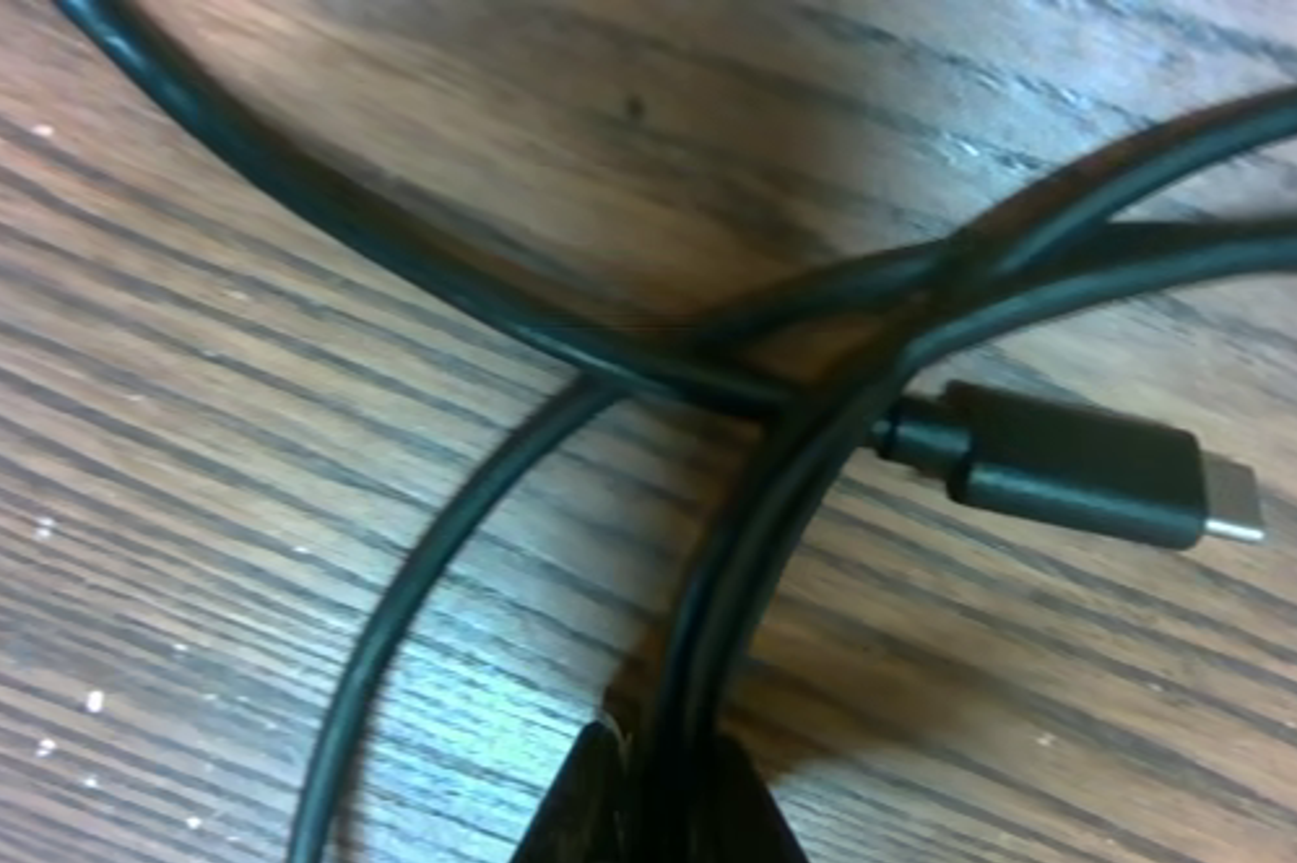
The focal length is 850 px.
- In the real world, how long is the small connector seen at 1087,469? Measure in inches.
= 1.5
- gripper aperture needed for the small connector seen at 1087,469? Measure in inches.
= 0.4
